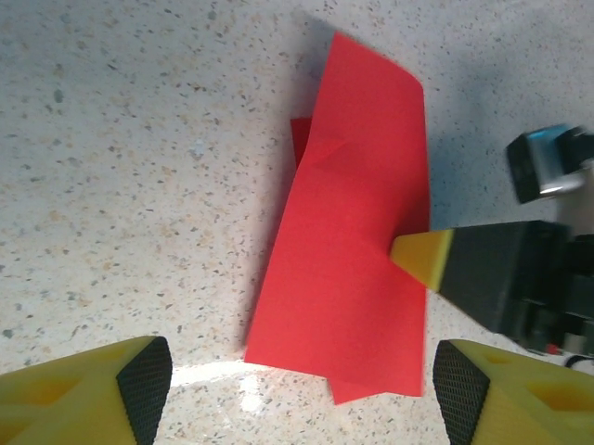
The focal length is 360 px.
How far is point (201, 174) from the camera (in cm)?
19.1
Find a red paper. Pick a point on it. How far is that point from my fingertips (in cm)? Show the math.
Where the fingertips would meet: at (301, 354), depth ≈ 9.3 cm
Red paper: at (339, 317), depth ≈ 22.8 cm
Forward = object depth - fingertip depth = 22.8 - 9.3 = 13.5 cm
Right of the fingertips ≈ 2.5 cm
Down from the fingertips ≈ 2.6 cm
Distance = √(forward² + right² + down²) = √(13.5² + 2.5² + 2.6²) = 14.0 cm
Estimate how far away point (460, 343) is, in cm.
8.3
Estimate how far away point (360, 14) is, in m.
0.234
